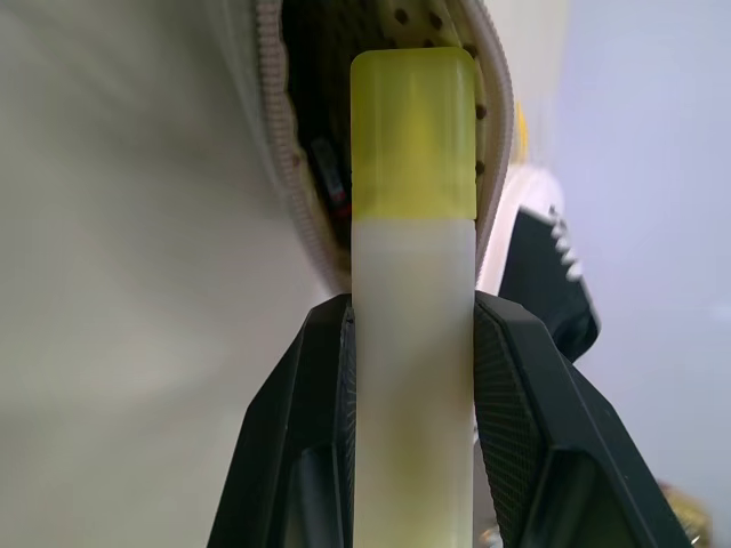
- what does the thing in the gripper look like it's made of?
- it looks like smooth plastic.
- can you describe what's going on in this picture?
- a black gripper is holding a pale stick-shaped item with a yellow-green end, probably a highlighter, up close to the camera. behind it is an open zippered pouch with a dotted lining on a pale surface. some blurry things, including a black and white one, are off to the right.
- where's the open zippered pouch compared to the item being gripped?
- behind its upper part
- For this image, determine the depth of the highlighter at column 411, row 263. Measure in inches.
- 3.5 inches.
